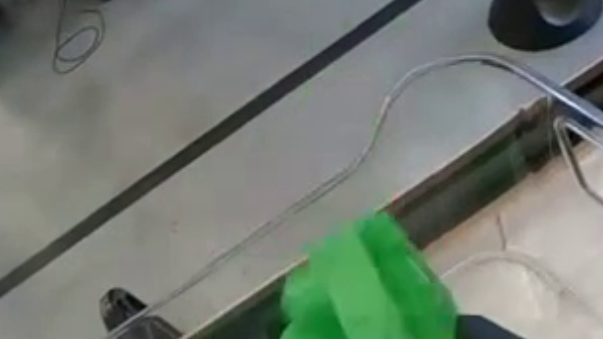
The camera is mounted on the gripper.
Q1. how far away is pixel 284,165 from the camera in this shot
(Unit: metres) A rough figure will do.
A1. 1.62 m

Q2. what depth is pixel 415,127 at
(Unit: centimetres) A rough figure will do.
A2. 153 cm

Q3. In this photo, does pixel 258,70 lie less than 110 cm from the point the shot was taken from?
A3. No

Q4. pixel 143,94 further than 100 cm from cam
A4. Yes

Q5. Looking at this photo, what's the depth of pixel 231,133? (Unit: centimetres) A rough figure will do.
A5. 178 cm

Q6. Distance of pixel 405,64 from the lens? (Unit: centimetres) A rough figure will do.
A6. 167 cm

